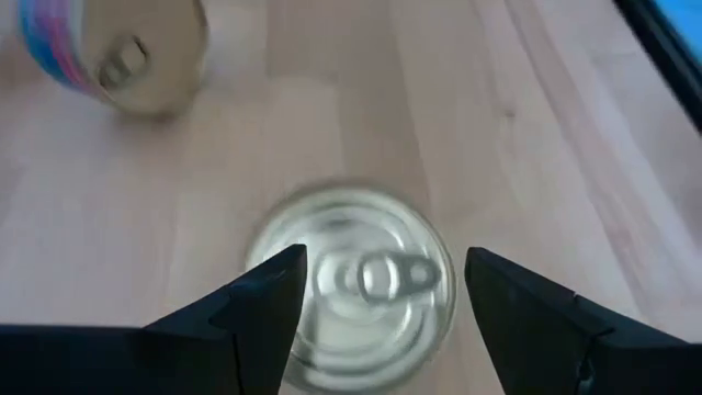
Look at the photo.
* **tool tip to the tin located at (121, 48):** 17.3 centimeters
